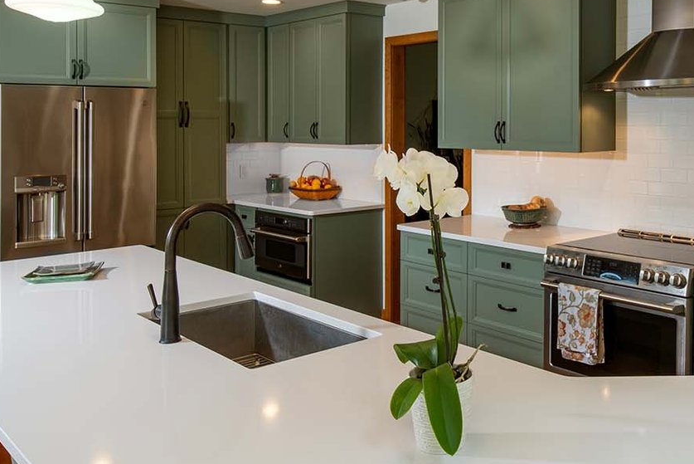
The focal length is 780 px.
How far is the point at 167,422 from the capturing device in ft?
5.48

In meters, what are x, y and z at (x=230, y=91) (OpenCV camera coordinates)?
(-0.82, -1.05, 5.99)

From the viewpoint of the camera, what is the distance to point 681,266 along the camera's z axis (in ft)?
9.42

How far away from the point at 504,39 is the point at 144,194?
8.28ft

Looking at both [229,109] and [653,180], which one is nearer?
[653,180]

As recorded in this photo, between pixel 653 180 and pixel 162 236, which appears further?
pixel 162 236

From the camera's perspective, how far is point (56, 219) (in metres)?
4.99

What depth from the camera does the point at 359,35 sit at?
5.38 m

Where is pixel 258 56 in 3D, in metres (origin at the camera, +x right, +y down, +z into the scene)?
(-0.63, -1.34, 6.07)

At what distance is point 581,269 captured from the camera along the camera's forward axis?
130 inches

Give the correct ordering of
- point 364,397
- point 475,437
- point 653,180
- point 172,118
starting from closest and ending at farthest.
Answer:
point 475,437 → point 364,397 → point 653,180 → point 172,118

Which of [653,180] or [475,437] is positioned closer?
[475,437]

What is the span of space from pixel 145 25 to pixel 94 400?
380cm

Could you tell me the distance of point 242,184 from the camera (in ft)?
20.6

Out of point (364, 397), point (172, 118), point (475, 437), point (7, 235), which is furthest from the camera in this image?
point (172, 118)

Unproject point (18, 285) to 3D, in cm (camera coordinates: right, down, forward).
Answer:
(-117, 19, 316)

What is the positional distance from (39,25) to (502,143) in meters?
2.79

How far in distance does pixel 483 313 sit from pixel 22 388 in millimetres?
2476

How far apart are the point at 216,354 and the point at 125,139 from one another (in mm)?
3314

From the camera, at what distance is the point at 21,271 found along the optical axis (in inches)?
135

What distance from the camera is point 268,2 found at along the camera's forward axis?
5411 millimetres

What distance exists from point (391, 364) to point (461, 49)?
2760 mm

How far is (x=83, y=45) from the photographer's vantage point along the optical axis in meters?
4.98
